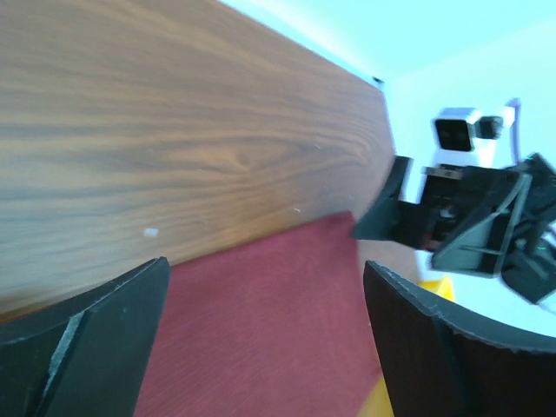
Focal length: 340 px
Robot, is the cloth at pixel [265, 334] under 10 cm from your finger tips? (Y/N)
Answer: N
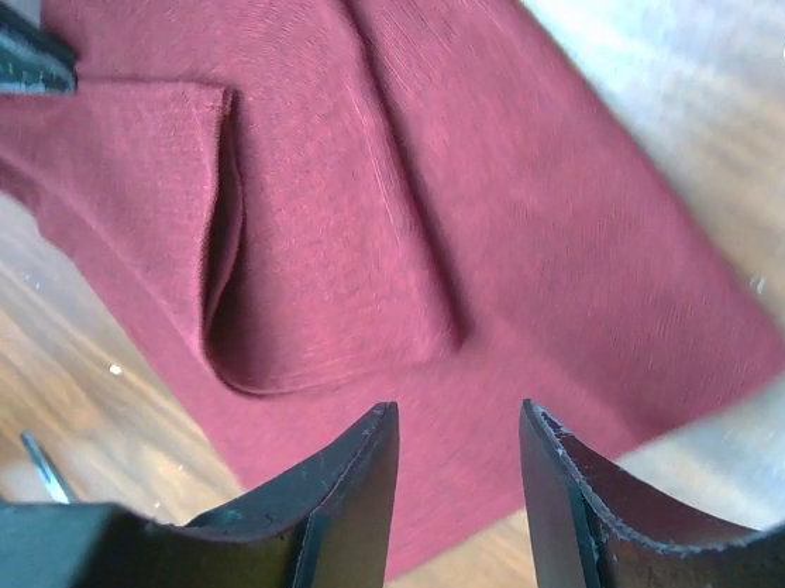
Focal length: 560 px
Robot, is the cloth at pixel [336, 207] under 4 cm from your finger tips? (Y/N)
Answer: N
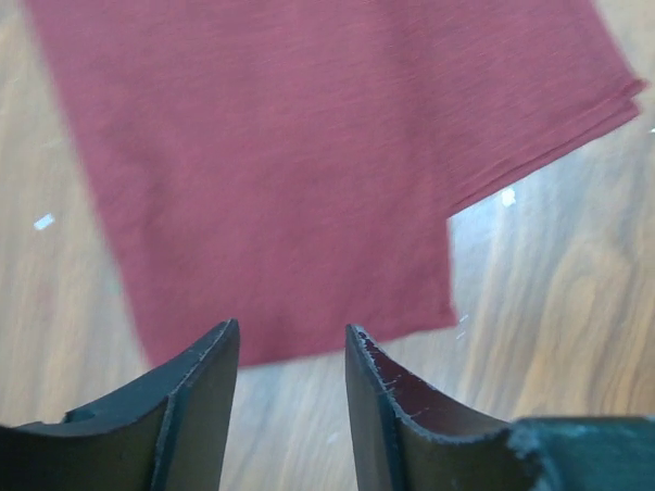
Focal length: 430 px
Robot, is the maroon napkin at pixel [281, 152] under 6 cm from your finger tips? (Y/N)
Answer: N
